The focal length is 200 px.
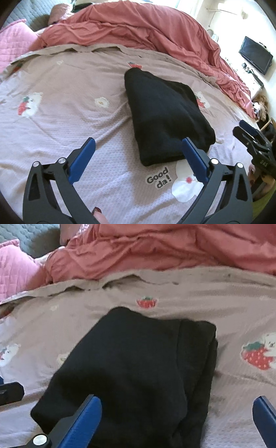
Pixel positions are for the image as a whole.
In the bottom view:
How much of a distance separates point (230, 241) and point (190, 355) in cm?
44.3

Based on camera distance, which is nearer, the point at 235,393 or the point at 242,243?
the point at 235,393

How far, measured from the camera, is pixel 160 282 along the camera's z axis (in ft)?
1.88

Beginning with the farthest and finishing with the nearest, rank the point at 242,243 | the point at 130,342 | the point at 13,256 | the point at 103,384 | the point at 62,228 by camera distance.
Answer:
the point at 62,228, the point at 13,256, the point at 242,243, the point at 130,342, the point at 103,384

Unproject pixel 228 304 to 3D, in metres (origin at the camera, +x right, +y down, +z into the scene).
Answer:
(0.193, -0.069, 0.404)

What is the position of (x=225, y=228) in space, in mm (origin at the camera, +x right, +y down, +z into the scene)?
(246, -328, 501)

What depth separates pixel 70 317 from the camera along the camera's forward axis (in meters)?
0.51

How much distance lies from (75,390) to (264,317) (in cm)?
35.3

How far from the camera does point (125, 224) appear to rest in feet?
2.10

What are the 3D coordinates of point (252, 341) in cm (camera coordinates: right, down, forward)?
(18.6, 0.9, 29.5)

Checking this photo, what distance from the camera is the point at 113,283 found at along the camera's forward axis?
0.63 meters

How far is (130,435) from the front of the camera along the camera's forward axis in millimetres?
175

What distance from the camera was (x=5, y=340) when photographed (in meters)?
0.50

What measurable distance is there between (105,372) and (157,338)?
0.298 feet

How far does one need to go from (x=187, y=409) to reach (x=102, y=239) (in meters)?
0.69

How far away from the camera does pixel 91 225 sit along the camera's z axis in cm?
77.7

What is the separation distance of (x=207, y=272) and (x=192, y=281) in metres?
0.05

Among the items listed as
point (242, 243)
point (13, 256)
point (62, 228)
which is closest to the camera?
point (242, 243)

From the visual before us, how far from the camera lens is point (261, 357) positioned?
0.26 m

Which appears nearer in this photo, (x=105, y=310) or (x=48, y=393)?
(x=48, y=393)

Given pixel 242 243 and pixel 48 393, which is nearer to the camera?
pixel 48 393

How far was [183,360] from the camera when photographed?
23.6 cm

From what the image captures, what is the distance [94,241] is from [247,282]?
1.815 feet
